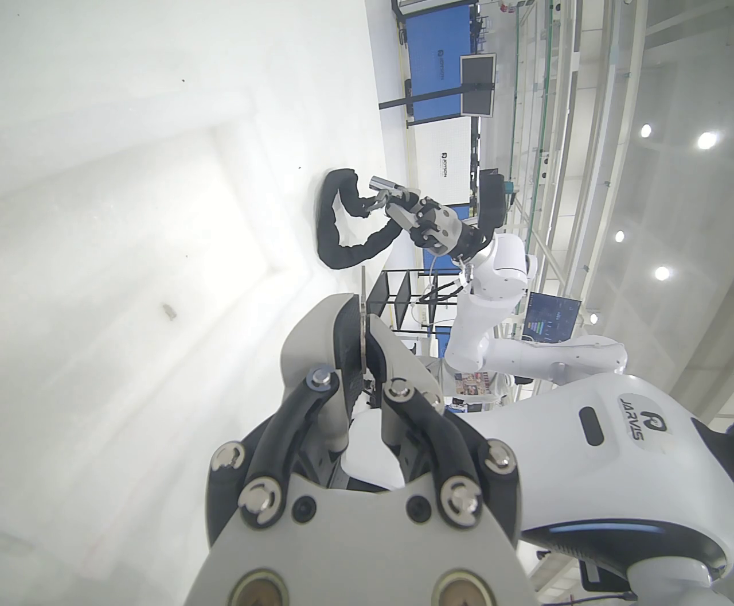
distance camera the surface at x=566, y=251
[cm] Round it.

414

Can you tell how far the surface at x=626, y=230 is from the camera in cm? Round it.

324

Check if the surface at x=190, y=355 is closer to camera than the surface at x=441, y=73. Answer yes or no.

Yes

Find the distance between the surface at x=154, y=430 and the camera. [cm] Round it.

18

